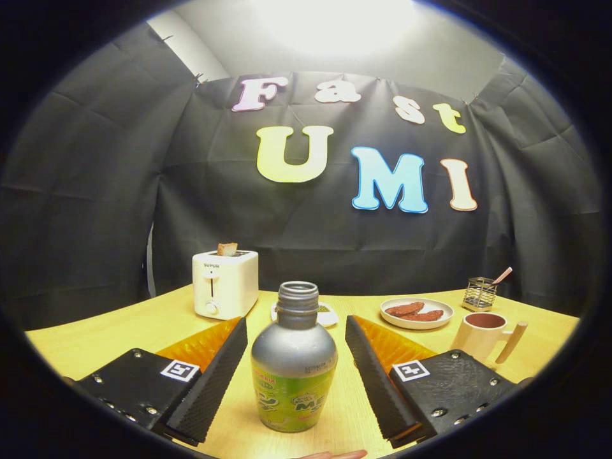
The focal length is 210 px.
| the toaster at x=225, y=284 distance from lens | 14.9in. |
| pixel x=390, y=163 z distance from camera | 30.0in. |
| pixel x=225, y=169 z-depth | 28.8in. |
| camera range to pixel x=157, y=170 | 27.8in. |
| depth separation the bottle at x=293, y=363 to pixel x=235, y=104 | 27.5in. |
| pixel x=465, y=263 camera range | 28.2in. |
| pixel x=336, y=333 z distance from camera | 14.2in. |
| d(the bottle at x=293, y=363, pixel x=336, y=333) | 12.1in. |
